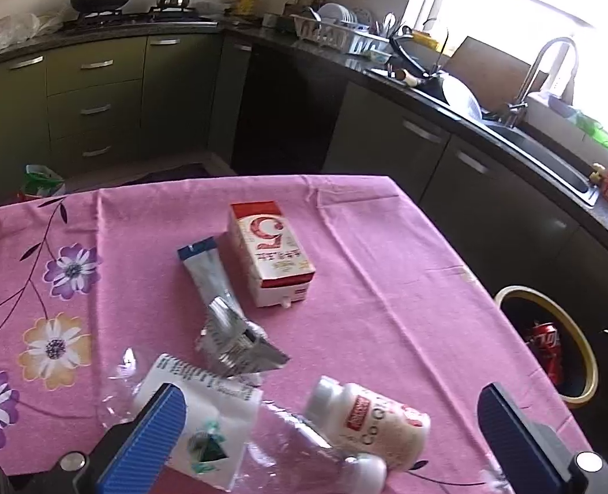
### What's the z-distance of pixel (536, 413) from the camera? Give it in cm. No need to be exact.
Roughly 28 cm

### How far does the camera sit from pixel (487, 369)? Give it in cm. No need to be exact.
Roughly 31 cm

### Tell me the distance from the viewpoint to pixel (427, 423). Give it in cm. No need to be exact.
Roughly 21 cm

### Say which is more distant from the camera: pixel (185, 119) or pixel (376, 179).
Pixel (185, 119)

### Depth to pixel (374, 347), please. Give it in cm. No need to be exact.
Roughly 31 cm

### From this vantage point, how far off is pixel (262, 275)? Give it in cm. No need to be exact.
Roughly 30 cm

